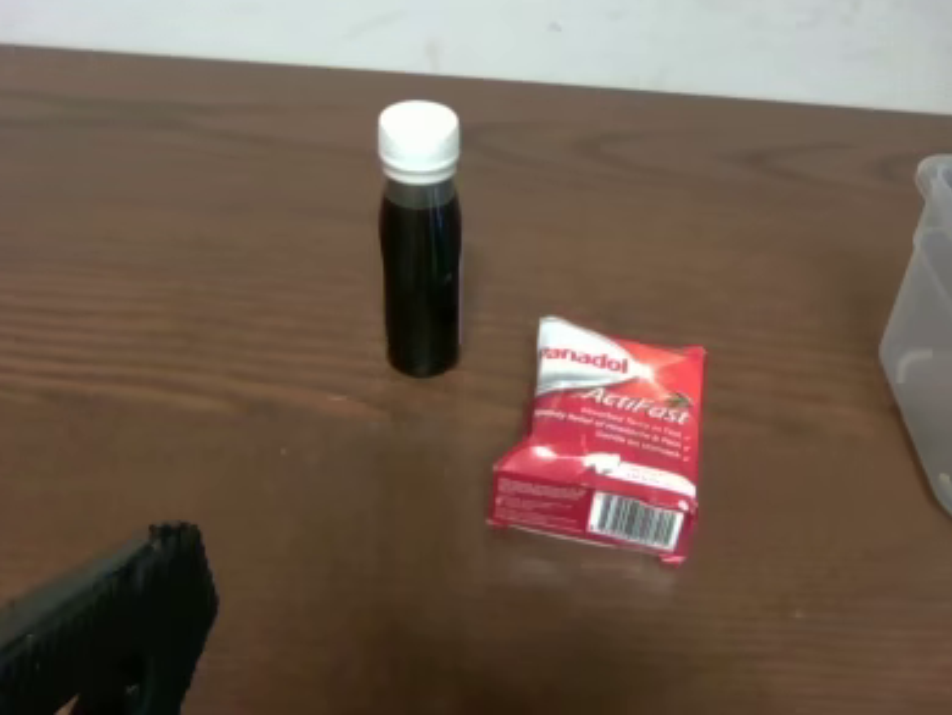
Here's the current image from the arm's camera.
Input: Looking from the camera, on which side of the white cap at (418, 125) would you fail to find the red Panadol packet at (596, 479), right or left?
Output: left
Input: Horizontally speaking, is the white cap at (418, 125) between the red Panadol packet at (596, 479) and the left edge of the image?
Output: yes
